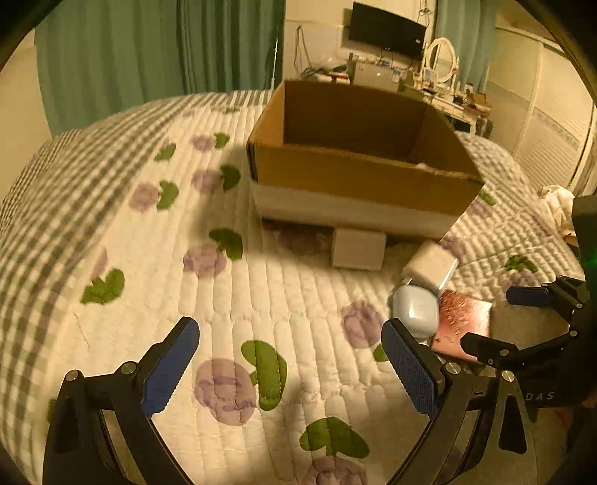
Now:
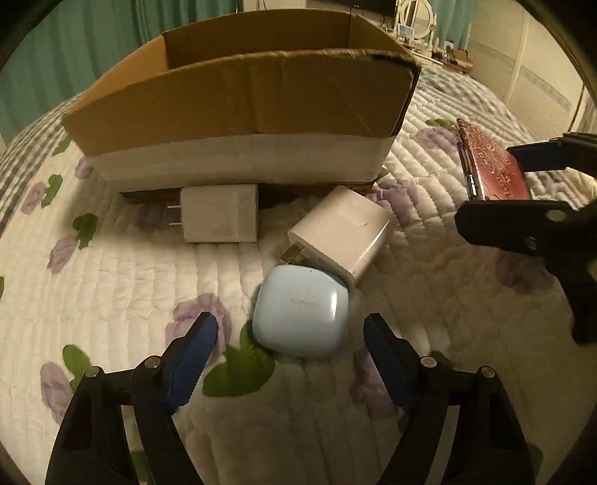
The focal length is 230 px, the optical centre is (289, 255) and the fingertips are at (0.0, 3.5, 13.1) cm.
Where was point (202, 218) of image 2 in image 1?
[350, 252]
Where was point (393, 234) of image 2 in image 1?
[453, 270]
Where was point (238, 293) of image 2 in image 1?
[378, 301]
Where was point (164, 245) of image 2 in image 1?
[316, 267]
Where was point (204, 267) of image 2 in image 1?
[350, 285]
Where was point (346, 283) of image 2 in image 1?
[436, 296]
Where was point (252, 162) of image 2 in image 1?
[378, 218]
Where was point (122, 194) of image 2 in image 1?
[263, 219]
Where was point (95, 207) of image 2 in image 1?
[231, 223]
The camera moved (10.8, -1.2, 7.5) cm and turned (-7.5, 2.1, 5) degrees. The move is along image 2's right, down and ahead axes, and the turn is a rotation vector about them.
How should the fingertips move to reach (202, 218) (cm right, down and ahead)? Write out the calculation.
Match in image 1: (350, 252)
Lens distortion: small
With the camera's turn undone = (350, 252) rotated by (7.5, -2.1, -5) degrees = (340, 217)
Disparity in x = 340 - 202 = 138 px
Pixels from centre = 340 - 289 = 51 px
Depth = (focal length · move right - pixels from centre · move ahead) / disparity = (230 · 10.8 - 51 · 7.5) / 138 = (2484 - 382.5) / 138 = 2101.5 / 138 = 15.2 cm
Right of the camera ≈ -6.1 cm
Down from the camera ≈ -2.6 cm
Offset = (right, down, depth) - fingertips = (-6.1, -2.6, 15.2) - (0.0, 3.5, 13.1) = (-6.1, -6.1, 2.1) cm
Between the fingers? no
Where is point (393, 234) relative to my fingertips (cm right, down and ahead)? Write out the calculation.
Match in image 1: (453, 270)
Lens distortion: too large to triangulate
Depth by eye ≈ 14.4 cm
Right of the camera ≈ 7.0 cm
Down from the camera ≈ -1.4 cm
Offset = (right, down, depth) - fingertips = (7.0, -1.4, 14.4) - (0.0, 3.5, 13.1) = (7.0, -4.9, 1.3) cm
Between the fingers? no
